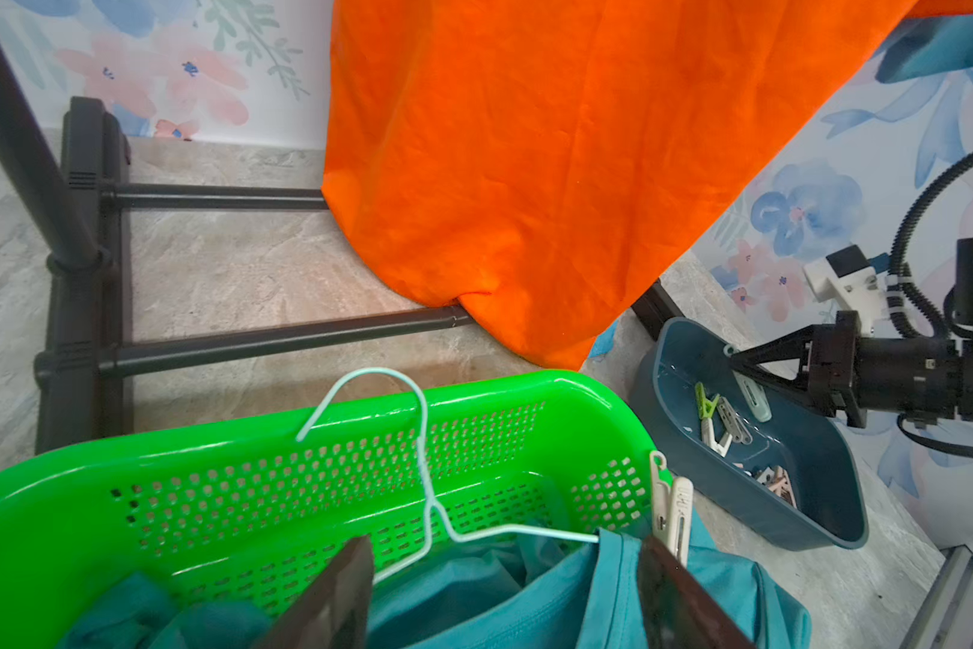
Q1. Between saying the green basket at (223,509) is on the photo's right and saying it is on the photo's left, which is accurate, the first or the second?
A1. the second

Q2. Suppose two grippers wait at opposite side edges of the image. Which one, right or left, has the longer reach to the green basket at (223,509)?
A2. right

